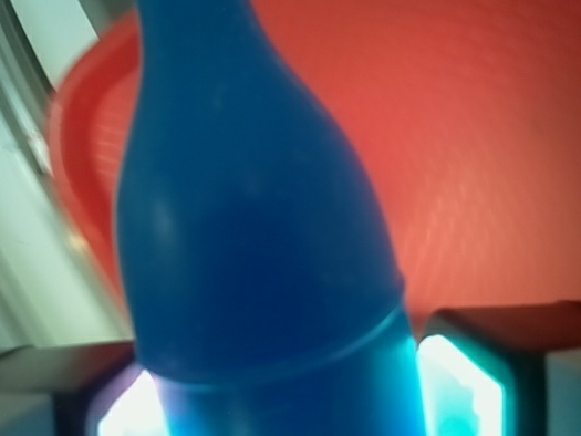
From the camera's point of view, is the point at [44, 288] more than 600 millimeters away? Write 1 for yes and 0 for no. 0
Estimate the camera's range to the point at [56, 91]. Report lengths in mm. 187 millimeters
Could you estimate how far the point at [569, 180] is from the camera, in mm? 158 millimeters
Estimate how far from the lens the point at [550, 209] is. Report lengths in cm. 16 centimeters
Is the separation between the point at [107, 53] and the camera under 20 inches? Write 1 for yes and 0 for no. 1
